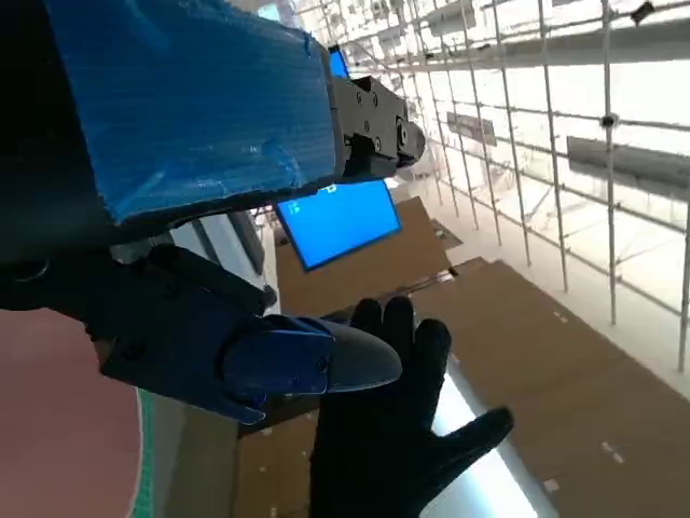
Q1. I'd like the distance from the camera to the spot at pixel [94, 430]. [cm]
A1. The depth is 28 centimetres.

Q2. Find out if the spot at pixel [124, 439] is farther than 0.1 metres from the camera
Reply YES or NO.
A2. YES

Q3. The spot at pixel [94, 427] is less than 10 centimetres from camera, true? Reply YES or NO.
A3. NO

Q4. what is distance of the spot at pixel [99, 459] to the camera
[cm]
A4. Estimated at 27 centimetres.

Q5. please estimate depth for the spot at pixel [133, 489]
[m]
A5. Somewhere near 0.27 metres.

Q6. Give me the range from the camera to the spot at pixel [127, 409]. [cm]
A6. About 29 centimetres.

